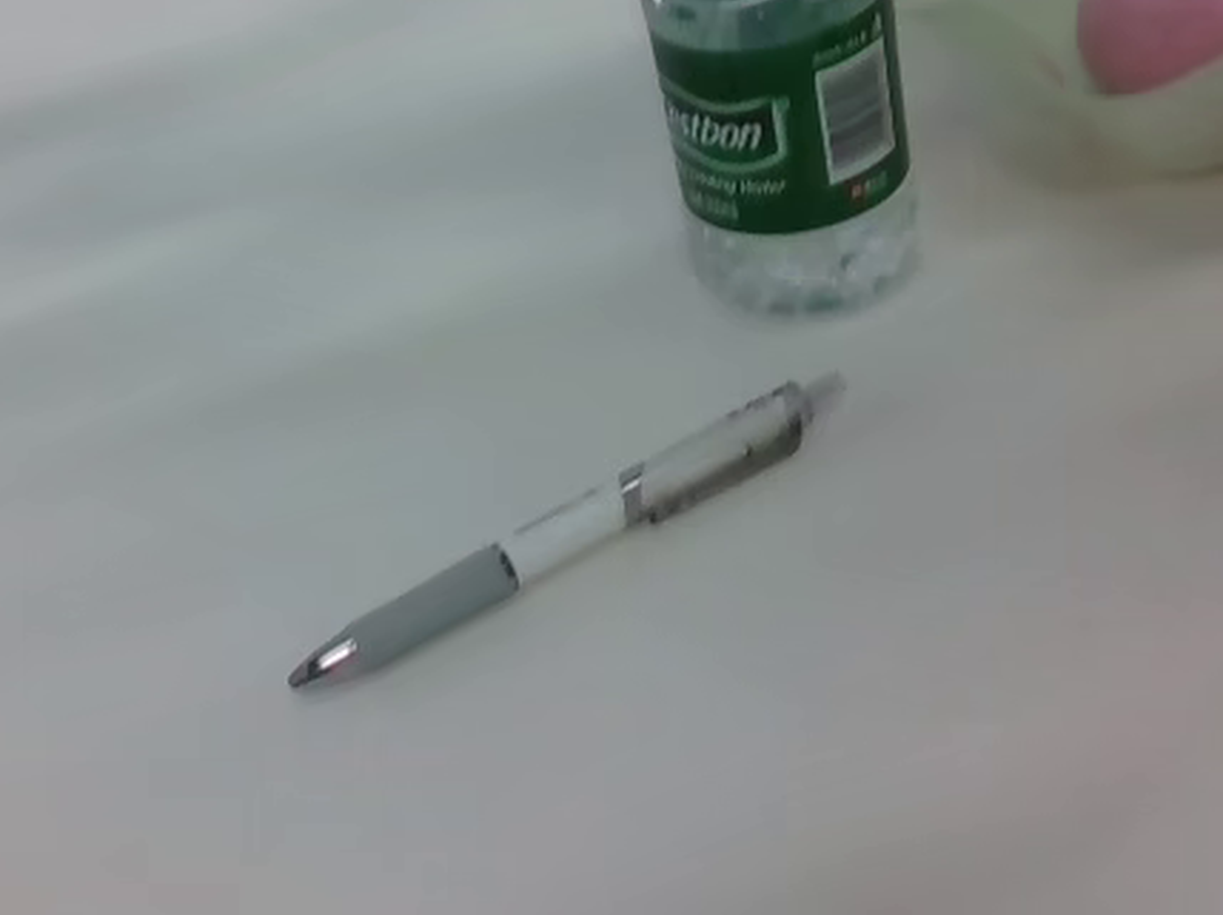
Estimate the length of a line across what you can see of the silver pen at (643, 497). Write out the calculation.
True span ≈ 14.9 cm
Opposite edges: (294, 686), (838, 392)
Span in pixels = sqrt((838 - 294)^2 + (686 - 392)^2) = 618 px
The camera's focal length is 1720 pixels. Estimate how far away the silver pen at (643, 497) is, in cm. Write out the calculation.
Distance from the camera = focal length * true span / span in pixels = 1720 * 14.9 / 618 = 41.5 cm
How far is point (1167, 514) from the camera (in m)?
0.364
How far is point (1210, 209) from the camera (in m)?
0.441
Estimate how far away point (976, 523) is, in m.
0.376
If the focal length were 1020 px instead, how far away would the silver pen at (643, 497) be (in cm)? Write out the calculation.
Distance from the camera = focal length * true span / span in pixels = 1020 * 14.9 / 618 = 24.6 cm
